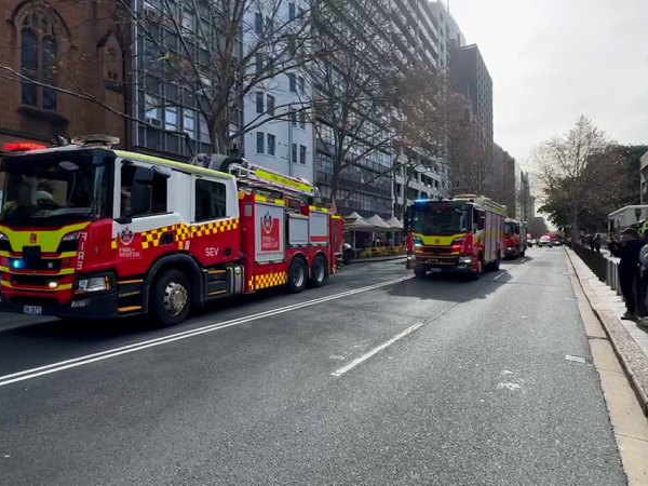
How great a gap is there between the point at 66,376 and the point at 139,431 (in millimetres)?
2092

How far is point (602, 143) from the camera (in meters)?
42.2

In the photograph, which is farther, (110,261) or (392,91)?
(392,91)

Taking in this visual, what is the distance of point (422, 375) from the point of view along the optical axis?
204 inches

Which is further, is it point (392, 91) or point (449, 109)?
point (449, 109)

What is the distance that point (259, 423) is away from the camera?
13.0 ft

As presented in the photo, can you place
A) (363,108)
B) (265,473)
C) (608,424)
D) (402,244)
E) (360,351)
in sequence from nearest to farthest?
(265,473), (608,424), (360,351), (363,108), (402,244)

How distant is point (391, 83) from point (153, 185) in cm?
1613

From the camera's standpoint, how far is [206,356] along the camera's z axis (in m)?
6.10

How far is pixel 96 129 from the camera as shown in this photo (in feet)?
72.5

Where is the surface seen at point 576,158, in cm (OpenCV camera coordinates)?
(2450, -824, 4324)

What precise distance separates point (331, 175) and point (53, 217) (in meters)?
37.0

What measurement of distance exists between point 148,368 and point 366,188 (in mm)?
46246

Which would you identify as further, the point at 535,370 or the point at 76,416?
the point at 535,370

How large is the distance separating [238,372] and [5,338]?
4437 mm

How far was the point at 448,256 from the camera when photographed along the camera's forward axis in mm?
14527

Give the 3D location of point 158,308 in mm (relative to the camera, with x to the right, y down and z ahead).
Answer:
(-2713, 1079, 7956)

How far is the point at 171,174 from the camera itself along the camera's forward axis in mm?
8437

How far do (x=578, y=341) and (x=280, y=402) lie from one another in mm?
4869

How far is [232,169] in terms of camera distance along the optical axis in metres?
10.4

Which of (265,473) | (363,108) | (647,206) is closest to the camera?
(265,473)

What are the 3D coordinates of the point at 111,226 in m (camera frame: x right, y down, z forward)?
(-3.15, -0.25, 7.26)

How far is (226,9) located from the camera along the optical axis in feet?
54.5
